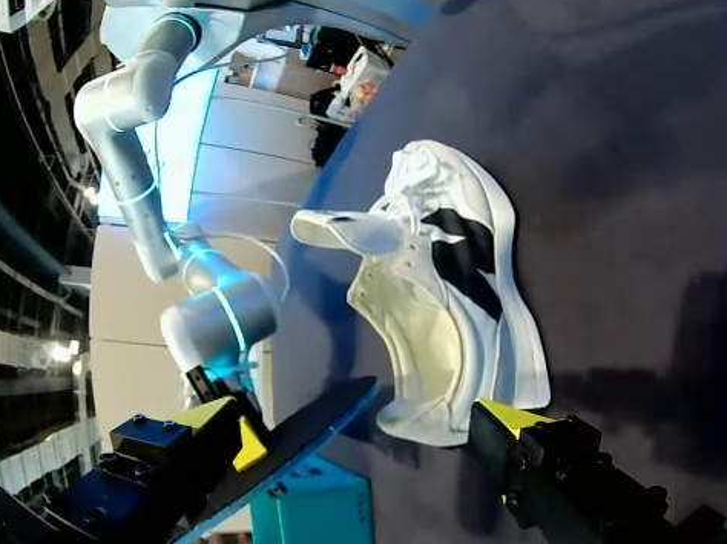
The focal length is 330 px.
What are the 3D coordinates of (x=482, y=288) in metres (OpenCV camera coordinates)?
(0.083, 0.011, 0.215)

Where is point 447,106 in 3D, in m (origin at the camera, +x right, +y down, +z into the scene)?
(0.102, -0.202, 0.349)

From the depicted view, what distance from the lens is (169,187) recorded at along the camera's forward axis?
67.87 inches

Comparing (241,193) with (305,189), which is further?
(305,189)

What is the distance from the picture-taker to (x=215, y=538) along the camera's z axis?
2.610 metres

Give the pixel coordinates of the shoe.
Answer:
(439, 308)

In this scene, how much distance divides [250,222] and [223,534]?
12.078 ft

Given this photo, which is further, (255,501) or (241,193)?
(241,193)

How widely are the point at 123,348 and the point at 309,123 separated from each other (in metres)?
2.460

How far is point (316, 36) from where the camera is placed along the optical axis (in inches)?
81.83

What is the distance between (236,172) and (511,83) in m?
2.475

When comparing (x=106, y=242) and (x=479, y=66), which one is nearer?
(x=479, y=66)

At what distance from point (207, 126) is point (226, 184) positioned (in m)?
0.587

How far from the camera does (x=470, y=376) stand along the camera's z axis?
0.185 metres

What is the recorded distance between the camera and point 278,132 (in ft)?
8.590

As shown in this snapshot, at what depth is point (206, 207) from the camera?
212.9 centimetres

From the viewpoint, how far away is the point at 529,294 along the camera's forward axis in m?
0.237

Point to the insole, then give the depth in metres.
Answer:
(315, 429), 0.163 metres

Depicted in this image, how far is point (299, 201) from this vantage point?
8.474 ft
